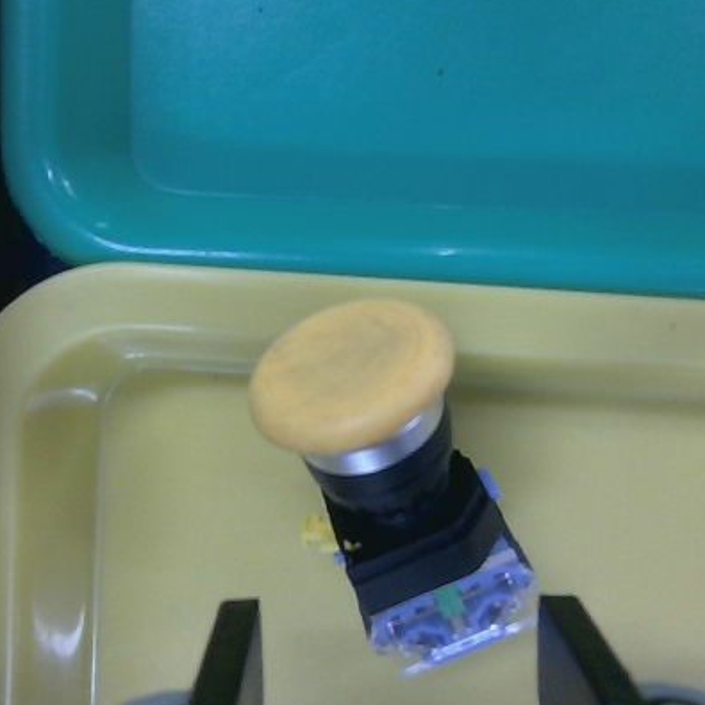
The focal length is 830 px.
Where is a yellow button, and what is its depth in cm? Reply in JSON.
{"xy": [363, 366], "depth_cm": 14.7}
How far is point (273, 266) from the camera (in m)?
0.176
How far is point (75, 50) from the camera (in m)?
0.171
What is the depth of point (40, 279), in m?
0.195
